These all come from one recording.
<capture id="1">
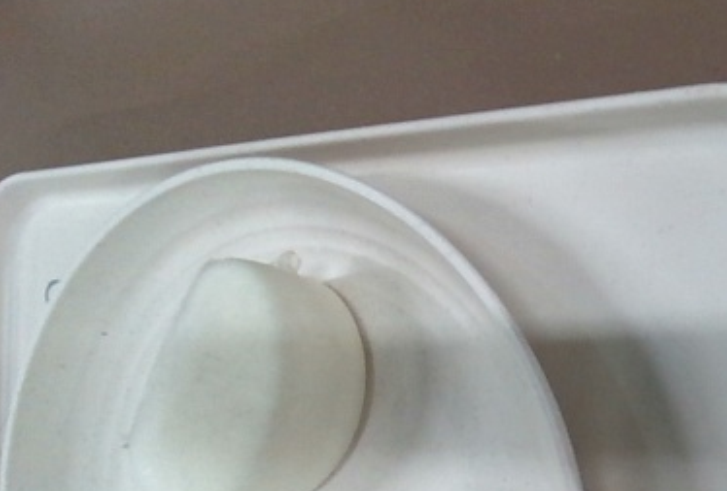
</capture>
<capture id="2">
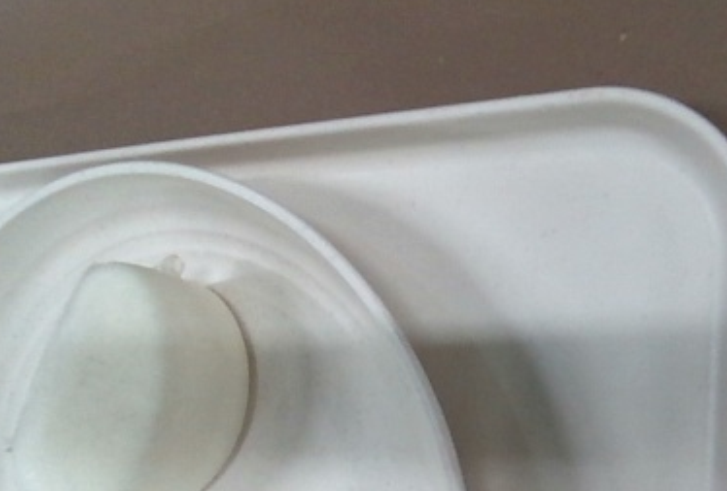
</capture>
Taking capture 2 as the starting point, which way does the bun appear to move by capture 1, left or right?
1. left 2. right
2.
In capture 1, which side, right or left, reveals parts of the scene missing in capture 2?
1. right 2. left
2.
